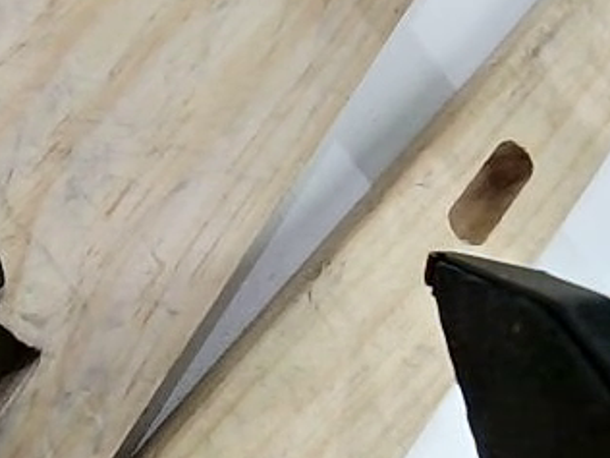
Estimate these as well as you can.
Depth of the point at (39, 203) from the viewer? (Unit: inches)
4.0 in

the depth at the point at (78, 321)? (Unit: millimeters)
98 mm

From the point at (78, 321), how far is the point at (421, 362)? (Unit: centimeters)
7.0 cm

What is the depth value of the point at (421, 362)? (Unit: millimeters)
126 mm

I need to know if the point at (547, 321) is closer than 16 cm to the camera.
yes

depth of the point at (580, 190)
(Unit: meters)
0.155 m

